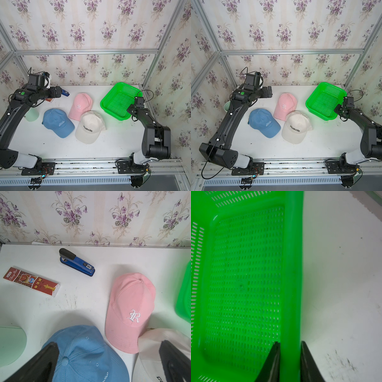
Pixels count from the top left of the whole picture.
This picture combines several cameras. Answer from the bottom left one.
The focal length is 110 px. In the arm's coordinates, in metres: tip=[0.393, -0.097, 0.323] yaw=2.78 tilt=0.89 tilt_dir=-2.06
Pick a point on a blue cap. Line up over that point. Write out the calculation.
Blue cap: at (85, 353)
Going straight down, the gripper lands at: (97, 338)
Gap right in the image ≈ -0.031 m
Gap up in the image ≈ -0.032 m
Image right, in the arm's axes = (cos(yaw), sin(yaw)) = (cos(2.78), sin(2.78)) = (-0.935, 0.354)
Image up, in the arm's axes = (-sin(yaw), cos(yaw)) = (-0.354, -0.935)
Move = gap right · image right + gap up · image up = -0.031 · (-0.935, 0.354) + (-0.032) · (-0.354, -0.935) = (0.040, 0.019) m
Target = tip + move = (0.393, -0.097) + (0.040, 0.019) = (0.433, -0.078) m
Distance to move = √(0.040² + 0.019²) = 0.044 m
Lined up to begin with (within 0.02 m)? 0.044 ≥ 0.02, so no
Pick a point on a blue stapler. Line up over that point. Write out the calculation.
Blue stapler: at (77, 262)
Going straight down, the gripper lands at: (97, 338)
Gap right in the image ≈ -0.088 m
Gap up in the image ≈ 0.255 m
Image right, in the arm's axes = (cos(yaw), sin(yaw)) = (cos(2.78), sin(2.78)) = (-0.935, 0.354)
Image up, in the arm's axes = (-sin(yaw), cos(yaw)) = (-0.354, -0.935)
Move = gap right · image right + gap up · image up = -0.088 · (-0.935, 0.354) + 0.255 · (-0.354, -0.935) = (-0.008, -0.270) m
Target = tip + move = (0.393, -0.097) + (-0.008, -0.270) = (0.385, -0.367) m
Distance to move = √((-0.008)² + (-0.270)²) = 0.270 m
Lined up to begin with (within 0.02 m)? 0.270 ≥ 0.02, so no
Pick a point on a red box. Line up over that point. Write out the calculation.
Red box: at (31, 281)
Going straight down, the gripper lands at: (97, 338)
Gap right in the image ≈ -0.250 m
Gap up in the image ≈ 0.182 m
Image right, in the arm's axes = (cos(yaw), sin(yaw)) = (cos(2.78), sin(2.78)) = (-0.935, 0.354)
Image up, in the arm's axes = (-sin(yaw), cos(yaw)) = (-0.354, -0.935)
Move = gap right · image right + gap up · image up = -0.250 · (-0.935, 0.354) + 0.182 · (-0.354, -0.935) = (0.169, -0.259) m
Target = tip + move = (0.393, -0.097) + (0.169, -0.259) = (0.562, -0.356) m
Distance to move = √(0.169² + (-0.259)²) = 0.309 m
Lined up to begin with (within 0.02 m)? 0.309 ≥ 0.02, so no
